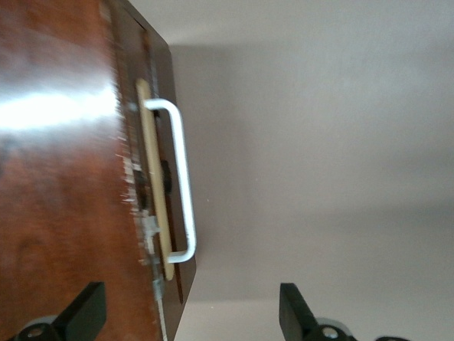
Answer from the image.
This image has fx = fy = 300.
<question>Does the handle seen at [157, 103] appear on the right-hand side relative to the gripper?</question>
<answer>No.</answer>
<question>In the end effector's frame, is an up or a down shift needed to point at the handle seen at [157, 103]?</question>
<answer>Up.</answer>
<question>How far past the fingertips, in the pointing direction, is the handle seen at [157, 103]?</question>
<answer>Roughly 0.129 meters.</answer>
